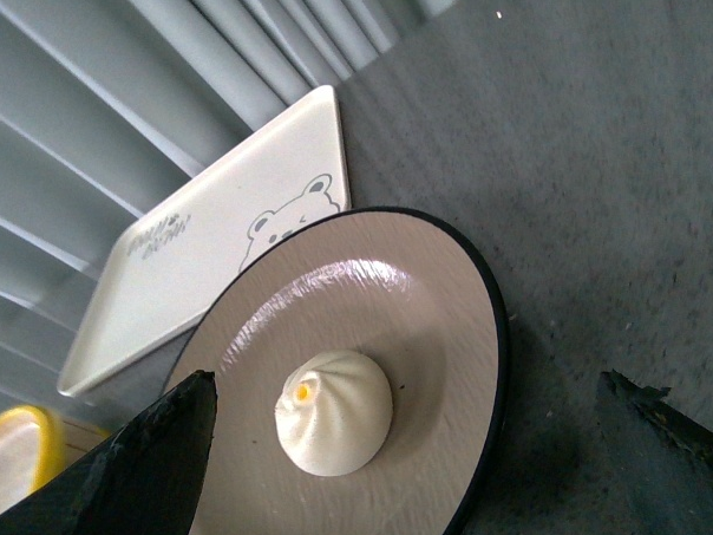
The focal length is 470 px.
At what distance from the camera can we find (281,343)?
292 mm

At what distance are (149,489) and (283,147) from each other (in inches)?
19.42

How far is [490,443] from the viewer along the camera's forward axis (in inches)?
6.21

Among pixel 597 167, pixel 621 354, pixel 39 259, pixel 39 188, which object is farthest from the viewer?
pixel 39 259

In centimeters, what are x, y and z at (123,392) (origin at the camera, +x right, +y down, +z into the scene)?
(-21.6, 11.6, 42.9)

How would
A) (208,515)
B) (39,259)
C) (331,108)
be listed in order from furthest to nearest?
(39,259)
(331,108)
(208,515)

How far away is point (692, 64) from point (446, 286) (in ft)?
0.655

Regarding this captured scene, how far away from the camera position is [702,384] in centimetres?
17.3

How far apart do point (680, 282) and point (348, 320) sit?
0.530 feet

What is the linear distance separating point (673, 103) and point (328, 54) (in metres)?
0.371

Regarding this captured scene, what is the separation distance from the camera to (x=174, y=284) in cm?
49.7

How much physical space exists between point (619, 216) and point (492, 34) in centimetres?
26.0

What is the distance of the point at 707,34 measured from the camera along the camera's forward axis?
0.273 meters

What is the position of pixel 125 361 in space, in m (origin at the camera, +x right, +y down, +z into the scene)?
(-0.221, 0.090, 0.446)

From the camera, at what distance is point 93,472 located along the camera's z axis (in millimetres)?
66

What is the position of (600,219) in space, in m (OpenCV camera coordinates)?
(0.126, -0.025, 0.243)

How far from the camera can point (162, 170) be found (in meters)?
0.668

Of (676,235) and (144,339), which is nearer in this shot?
(676,235)

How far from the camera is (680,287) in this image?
0.653ft

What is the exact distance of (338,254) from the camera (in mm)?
284

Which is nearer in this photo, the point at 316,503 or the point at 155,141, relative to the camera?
the point at 316,503

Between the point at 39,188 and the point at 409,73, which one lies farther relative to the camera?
the point at 39,188

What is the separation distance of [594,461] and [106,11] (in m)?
0.596
